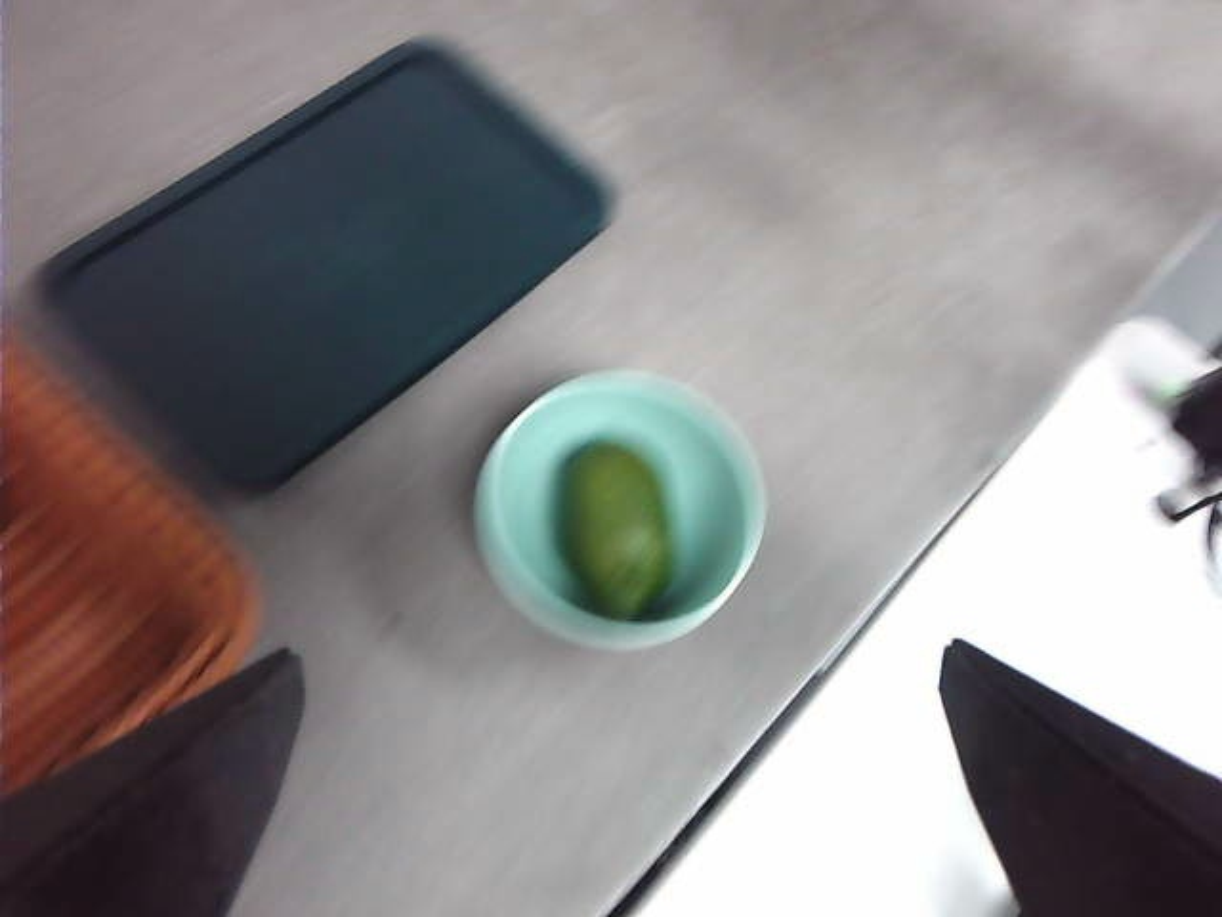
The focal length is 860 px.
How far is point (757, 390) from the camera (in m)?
0.469
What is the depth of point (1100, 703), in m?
0.430
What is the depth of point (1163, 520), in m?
0.474
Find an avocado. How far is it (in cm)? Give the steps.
Location: (615, 528)
Endpoints: (610, 441), (622, 620)
Size in the image = sqrt((622 - 610)**2 + (620 - 441)**2) = 179 px
Actual size ~ 8.2 cm
Distance = focal length * actual size / size in the image = 860 * 8.2 / 179 = 39.4 cm
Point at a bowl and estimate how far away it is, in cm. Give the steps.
Location: (510, 554)
Endpoints: (520, 413), (717, 610)
Size in the image = sqrt((717 - 520)**2 + (610 - 413)**2) = 279 px
Actual size ~ 12.1 cm
Distance = focal length * actual size / size in the image = 860 * 12.1 / 279 = 37.3 cm
